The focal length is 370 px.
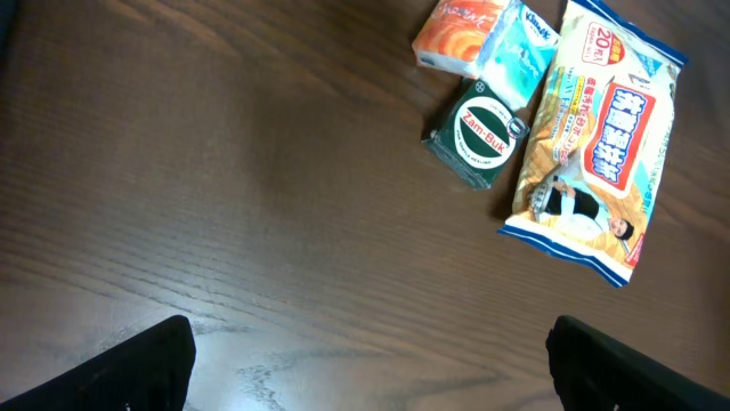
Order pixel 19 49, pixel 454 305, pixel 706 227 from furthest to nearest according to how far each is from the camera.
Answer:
1. pixel 706 227
2. pixel 454 305
3. pixel 19 49

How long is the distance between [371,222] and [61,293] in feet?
0.69

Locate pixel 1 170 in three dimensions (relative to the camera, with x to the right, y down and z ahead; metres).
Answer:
(-0.223, -0.022, 0.223)

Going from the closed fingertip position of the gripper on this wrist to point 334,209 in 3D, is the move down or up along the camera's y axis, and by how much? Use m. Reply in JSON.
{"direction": "up", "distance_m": 0.031}

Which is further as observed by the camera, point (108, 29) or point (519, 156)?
point (519, 156)

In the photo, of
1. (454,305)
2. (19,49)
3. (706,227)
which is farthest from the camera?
(706,227)

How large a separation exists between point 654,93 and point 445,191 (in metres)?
0.19

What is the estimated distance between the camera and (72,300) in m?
0.23

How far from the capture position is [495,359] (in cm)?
31.9

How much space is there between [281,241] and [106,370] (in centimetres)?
20.4

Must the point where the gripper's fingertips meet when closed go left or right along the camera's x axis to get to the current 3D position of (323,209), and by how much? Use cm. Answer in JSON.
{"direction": "left", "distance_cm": 3.2}

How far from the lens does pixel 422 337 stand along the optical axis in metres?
0.30

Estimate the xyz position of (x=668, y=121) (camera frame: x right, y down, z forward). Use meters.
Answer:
(0.253, -0.071, 0.307)

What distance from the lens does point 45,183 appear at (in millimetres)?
229

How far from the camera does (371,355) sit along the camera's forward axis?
0.946ft

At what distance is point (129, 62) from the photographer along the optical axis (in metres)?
0.24

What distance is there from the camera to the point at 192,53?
252mm

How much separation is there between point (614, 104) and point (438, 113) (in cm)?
14.6

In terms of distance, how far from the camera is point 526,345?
12.89 inches

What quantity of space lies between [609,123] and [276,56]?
0.887 feet

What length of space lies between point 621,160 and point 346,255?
0.24 meters

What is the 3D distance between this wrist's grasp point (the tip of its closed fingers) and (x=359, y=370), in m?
0.21

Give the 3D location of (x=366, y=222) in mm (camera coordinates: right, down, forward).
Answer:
(-1, 12, 287)

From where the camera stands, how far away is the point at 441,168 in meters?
0.30

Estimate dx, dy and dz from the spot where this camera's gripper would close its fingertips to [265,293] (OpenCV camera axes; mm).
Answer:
(-73, 29, 171)

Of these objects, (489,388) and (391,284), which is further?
(489,388)

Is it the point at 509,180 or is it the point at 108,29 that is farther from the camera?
the point at 509,180
